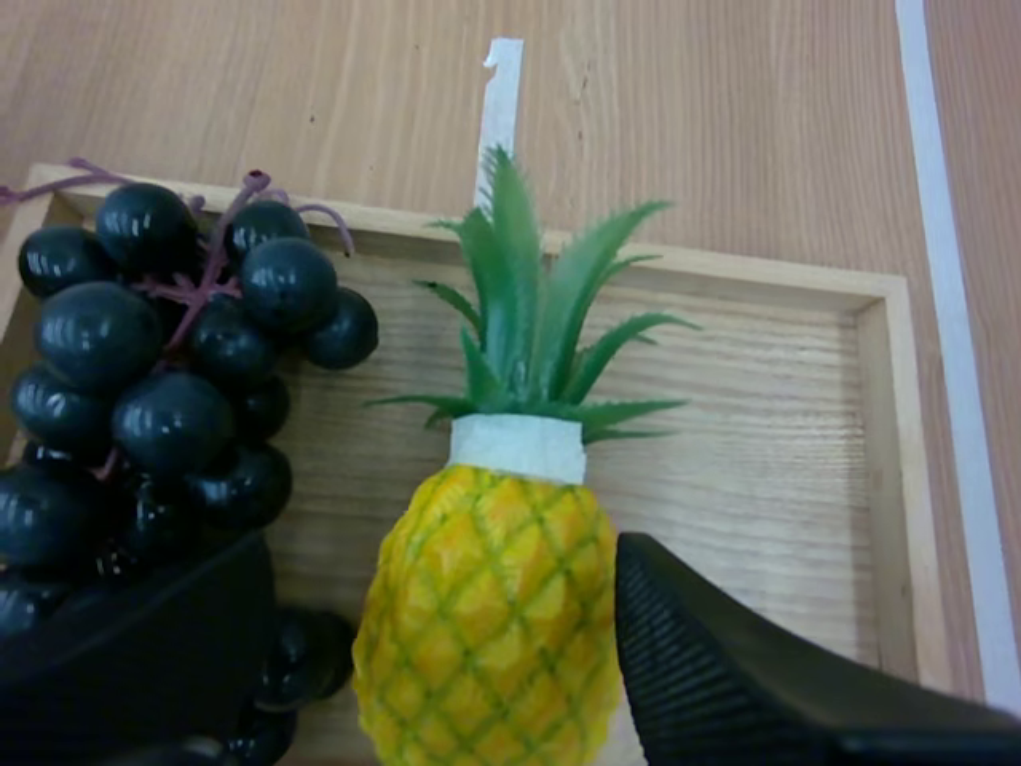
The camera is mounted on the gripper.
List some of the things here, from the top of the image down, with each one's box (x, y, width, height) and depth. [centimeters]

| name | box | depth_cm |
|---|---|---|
| black grape bunch | [0, 161, 378, 481] | 12.1 |
| wooden tray | [0, 187, 951, 577] | 18.6 |
| black grape bunch | [228, 606, 126, 160] | 12.9 |

